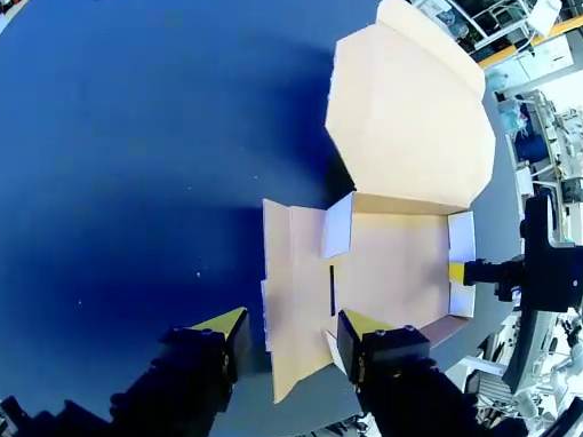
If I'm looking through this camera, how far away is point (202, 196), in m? about 0.166 metres
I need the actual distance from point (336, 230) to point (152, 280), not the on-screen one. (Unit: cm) about 14.1 centimetres
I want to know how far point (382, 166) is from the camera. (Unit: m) about 0.167 metres
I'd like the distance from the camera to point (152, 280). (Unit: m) about 0.146 metres
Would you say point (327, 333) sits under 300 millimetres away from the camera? yes
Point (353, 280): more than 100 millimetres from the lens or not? yes
